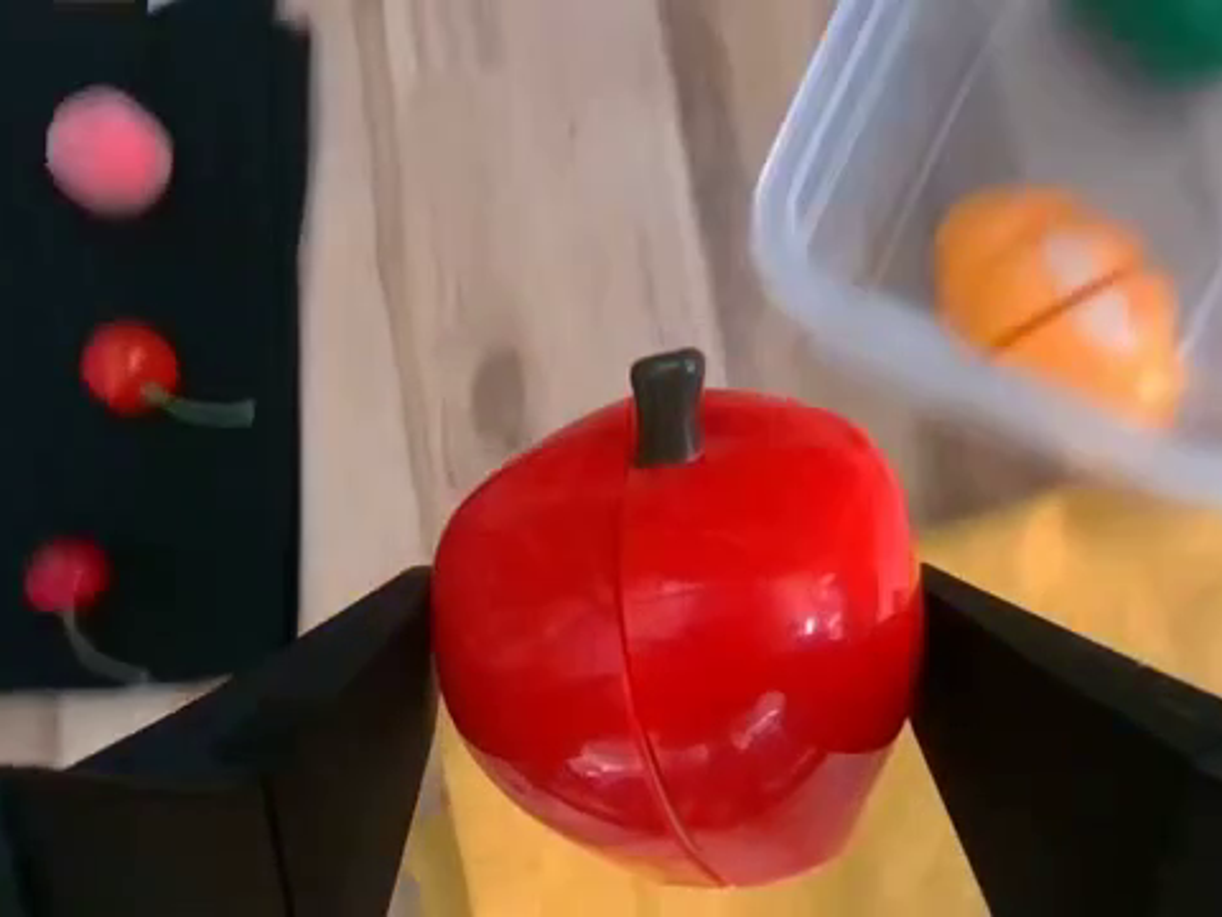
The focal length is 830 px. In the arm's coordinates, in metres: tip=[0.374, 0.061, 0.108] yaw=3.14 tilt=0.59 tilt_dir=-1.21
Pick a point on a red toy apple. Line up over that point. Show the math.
Red toy apple: at (673, 650)
Going straight down, the gripper lands at: (679, 600)
Offset right in the image ≈ 0.003 m
Offset up in the image ≈ -0.006 m
Image right, in the arm's axes = (cos(yaw), sin(yaw)) = (cos(3.14), sin(3.14)) = (-1.000, 0.002)
Image up, in the arm's axes = (-sin(yaw), cos(yaw)) = (-0.002, -1.000)
Move = offset right * image right + offset up * image up = 0.003 * (-1.000, 0.002) + (-0.006) * (-0.002, -1.000) = (-0.003, 0.006) m
New position = tip + move = (0.374, 0.061) + (-0.003, 0.006) = (0.371, 0.067) m
Distance to move = sqrt((-0.003)^2 + 0.006^2) = 0.007 m
Lined up already (within 0.02 m)? 0.007 < 0.02, so yes
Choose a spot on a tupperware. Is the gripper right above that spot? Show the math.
Tupperware: at (1093, 255)
Going straight down, the gripper lands at: (679, 600)
Offset right in the image ≈ 0.083 m
Offset up in the image ≈ 0.077 m
Image right, in the arm's axes = (cos(yaw), sin(yaw)) = (cos(3.14), sin(3.14)) = (-1.000, 0.002)
Image up, in the arm's axes = (-sin(yaw), cos(yaw)) = (-0.002, -1.000)
Move = offset right * image right + offset up * image up = 0.083 * (-1.000, 0.002) + 0.077 * (-0.002, -1.000) = (-0.083, -0.077) m
New position = tip + move = (0.374, 0.061) + (-0.083, -0.077) = (0.291, -0.016) m
Distance to move = sqrt((-0.083)^2 + (-0.077)^2) = 0.113 m
Lined up (within 0.02 m)? 0.113 >= 0.02, so no
